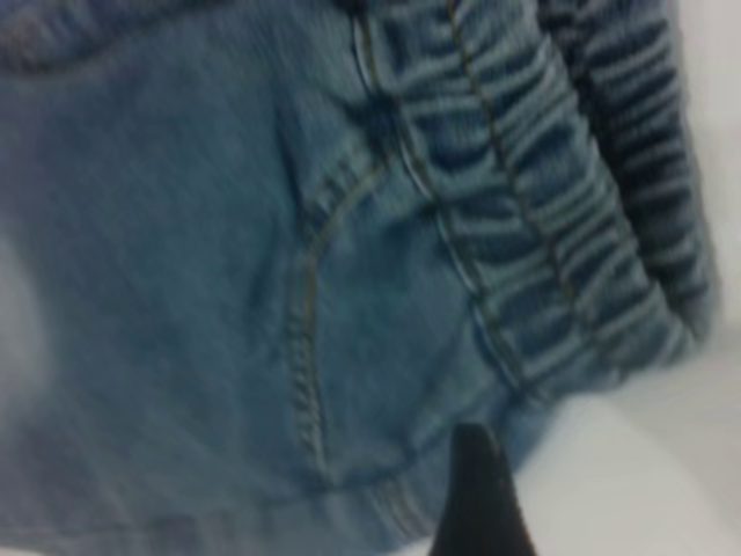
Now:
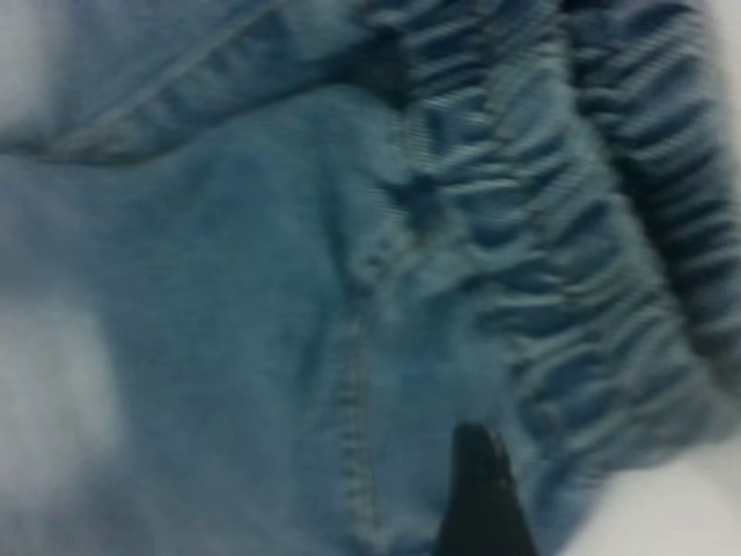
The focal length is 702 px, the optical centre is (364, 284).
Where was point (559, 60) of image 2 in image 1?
out of view
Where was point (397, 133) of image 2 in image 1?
[352, 45]
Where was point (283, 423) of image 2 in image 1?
[226, 354]
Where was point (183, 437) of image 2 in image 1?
[118, 369]
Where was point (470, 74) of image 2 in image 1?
out of view
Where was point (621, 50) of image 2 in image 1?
out of view
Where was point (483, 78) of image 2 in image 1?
out of view
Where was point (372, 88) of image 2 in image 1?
out of view
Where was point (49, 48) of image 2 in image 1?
out of view
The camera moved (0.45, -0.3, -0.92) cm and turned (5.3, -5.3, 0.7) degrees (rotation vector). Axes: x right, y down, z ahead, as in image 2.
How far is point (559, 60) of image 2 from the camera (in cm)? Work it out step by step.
In image 1: out of view, so can't triangulate
Estimated depth ≈ 17.0 cm
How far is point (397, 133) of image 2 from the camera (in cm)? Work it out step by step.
In image 1: (352, 45)
Lens distortion: small
Without the rotation = (352, 45) rotated by (-5.3, 5.3, -0.7) degrees = (414, 115)
Disparity in y = 115 - 133 = -18 px
Pixels from centre = 115 - 284 = -169 px
Depth = (focal length · move down - pixels from centre · move ahead) / disparity = (702 · (-0.3) - (-169) · (-0.92)) / (-18) = (-210.6 - 155.48) / (-18) = -366.08 / (-18) = 20.3 cm
